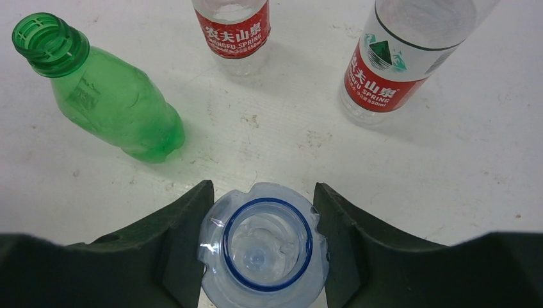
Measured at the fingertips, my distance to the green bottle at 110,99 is 113 millimetres.
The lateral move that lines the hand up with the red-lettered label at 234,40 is 27 millimetres left.
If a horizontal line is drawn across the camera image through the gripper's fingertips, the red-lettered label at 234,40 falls above it.
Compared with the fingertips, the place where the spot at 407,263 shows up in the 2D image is lower.
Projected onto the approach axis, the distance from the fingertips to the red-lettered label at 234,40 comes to 150 millimetres.
